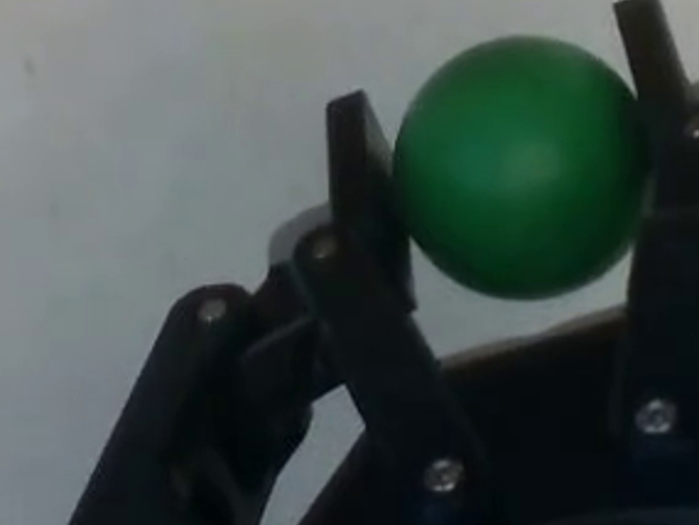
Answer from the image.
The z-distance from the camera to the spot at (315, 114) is 48.6 cm.
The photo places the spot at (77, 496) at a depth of 57.7 cm.
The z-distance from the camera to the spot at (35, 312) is 53.5 cm.
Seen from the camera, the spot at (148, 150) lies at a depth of 49.8 cm.
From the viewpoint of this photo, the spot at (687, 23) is 45.9 cm away.
